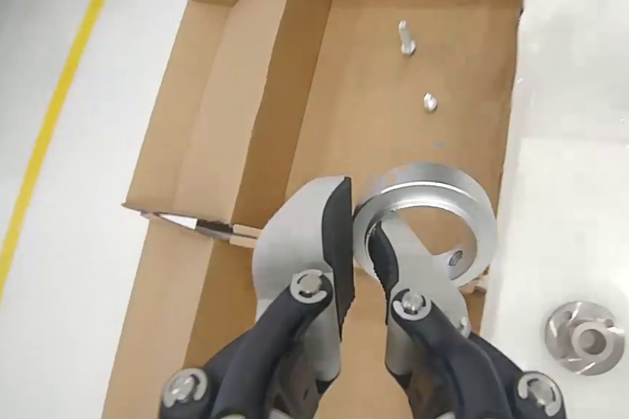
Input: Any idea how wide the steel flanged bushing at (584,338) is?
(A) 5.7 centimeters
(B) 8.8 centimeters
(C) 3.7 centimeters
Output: (A) 5.7 centimeters
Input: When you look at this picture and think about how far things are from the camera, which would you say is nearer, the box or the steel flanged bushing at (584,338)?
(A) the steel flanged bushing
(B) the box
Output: (A) the steel flanged bushing
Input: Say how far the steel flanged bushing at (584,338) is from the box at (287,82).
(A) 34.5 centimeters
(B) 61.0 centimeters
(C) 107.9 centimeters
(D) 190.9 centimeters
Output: (A) 34.5 centimeters
